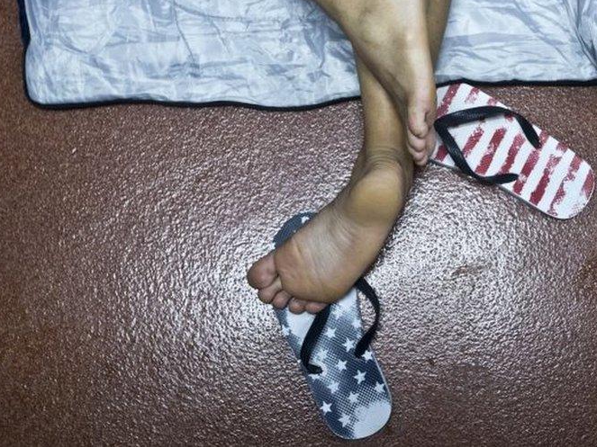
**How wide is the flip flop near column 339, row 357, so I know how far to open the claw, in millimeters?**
approximately 90 millimeters

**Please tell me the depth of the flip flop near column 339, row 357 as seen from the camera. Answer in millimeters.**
approximately 1274 millimeters

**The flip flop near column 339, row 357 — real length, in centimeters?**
approximately 26.0 centimeters

